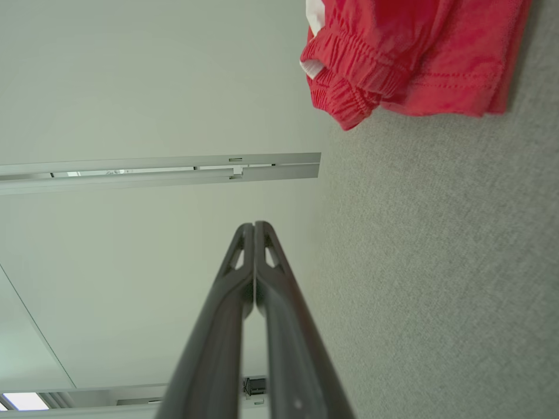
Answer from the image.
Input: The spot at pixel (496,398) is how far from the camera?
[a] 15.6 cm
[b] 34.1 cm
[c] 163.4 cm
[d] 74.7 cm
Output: [a]
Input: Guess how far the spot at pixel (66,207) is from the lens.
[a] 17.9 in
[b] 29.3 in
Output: [b]
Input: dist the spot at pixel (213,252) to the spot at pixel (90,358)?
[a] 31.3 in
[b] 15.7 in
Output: [a]
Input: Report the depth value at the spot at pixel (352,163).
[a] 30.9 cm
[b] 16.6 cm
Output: [a]
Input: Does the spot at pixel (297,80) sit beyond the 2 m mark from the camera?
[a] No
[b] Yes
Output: [a]
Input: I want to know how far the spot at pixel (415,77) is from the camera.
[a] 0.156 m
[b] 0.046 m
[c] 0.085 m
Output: [a]
